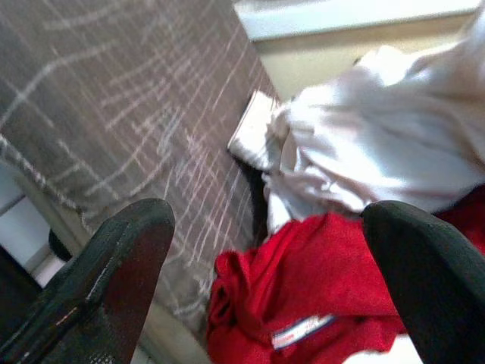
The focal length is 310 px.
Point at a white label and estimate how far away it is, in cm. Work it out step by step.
Pixel: (285, 337)
Opposite edges: (272, 344), (331, 315)
Apparent span = sqrt((331 - 272)**2 + (344 - 315)**2) = 66 px
Real span ~ 4.1 cm
Depth = focal length * real span / apparent span = 310 * 4.1 / 66 = 19.3 cm
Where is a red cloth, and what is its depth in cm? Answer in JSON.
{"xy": [315, 268], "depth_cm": 20.1}
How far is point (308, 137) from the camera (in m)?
0.274
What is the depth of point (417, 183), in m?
0.252
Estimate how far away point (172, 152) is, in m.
0.257
